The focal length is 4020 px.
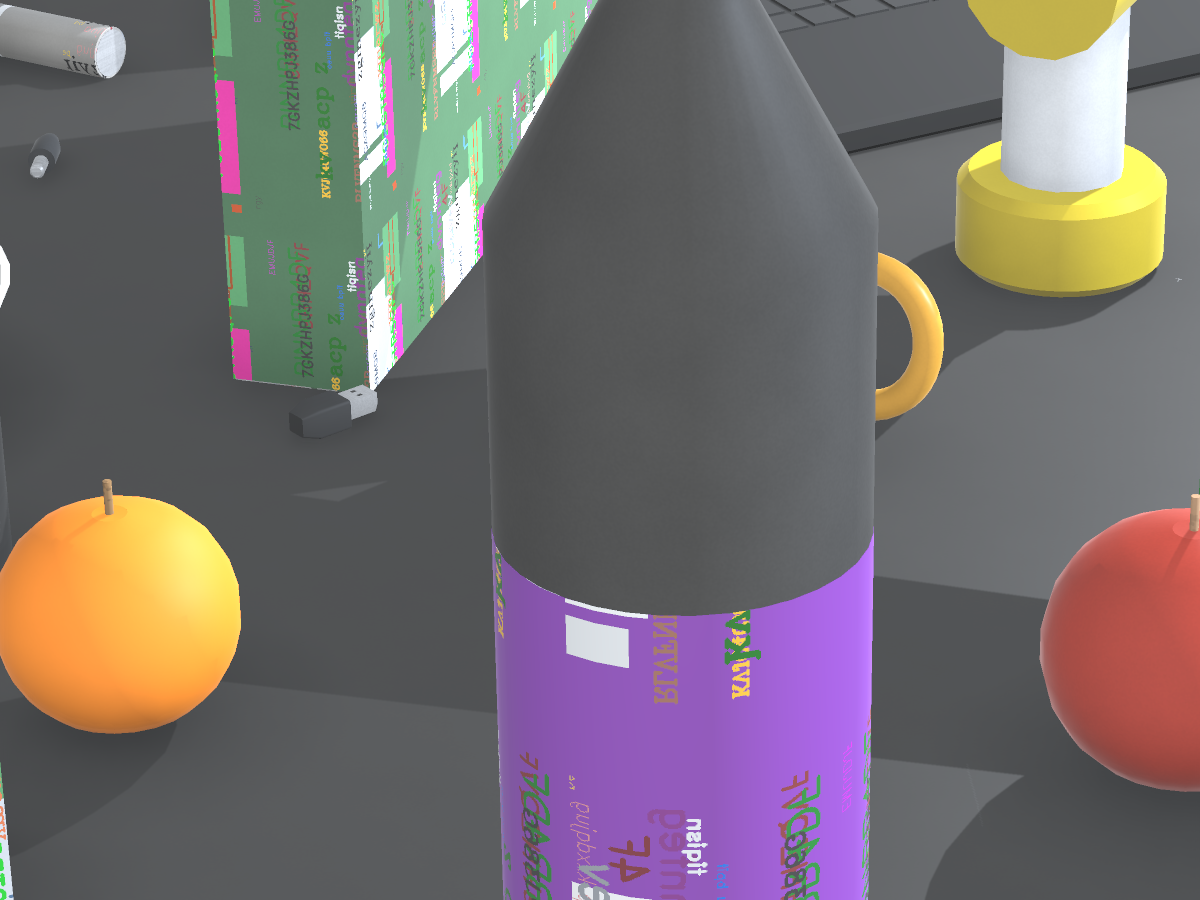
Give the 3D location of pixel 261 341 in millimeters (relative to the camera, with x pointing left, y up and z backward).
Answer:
(114, 36, -1350)

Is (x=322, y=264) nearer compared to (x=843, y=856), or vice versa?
(x=843, y=856)

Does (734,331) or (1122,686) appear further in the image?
(1122,686)

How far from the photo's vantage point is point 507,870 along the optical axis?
0.956 m

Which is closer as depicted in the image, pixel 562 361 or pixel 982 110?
pixel 562 361

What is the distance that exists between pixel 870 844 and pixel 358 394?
30.8 cm

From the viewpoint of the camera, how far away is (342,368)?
1345 millimetres

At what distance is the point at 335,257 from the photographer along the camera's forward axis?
4.355 feet

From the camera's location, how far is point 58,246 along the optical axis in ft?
4.803

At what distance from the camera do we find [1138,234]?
1404 millimetres

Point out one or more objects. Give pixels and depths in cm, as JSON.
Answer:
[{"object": "plug", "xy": [44, 155], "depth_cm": 152.2}]

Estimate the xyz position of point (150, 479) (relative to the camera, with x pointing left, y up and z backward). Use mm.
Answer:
(145, -9, -1295)

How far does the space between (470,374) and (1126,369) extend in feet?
0.726

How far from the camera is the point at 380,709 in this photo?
1.161 metres

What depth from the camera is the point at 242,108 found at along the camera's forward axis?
4.308 ft

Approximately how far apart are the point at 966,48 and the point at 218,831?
611mm

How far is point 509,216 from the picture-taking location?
34.49 inches

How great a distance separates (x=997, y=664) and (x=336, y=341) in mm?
279
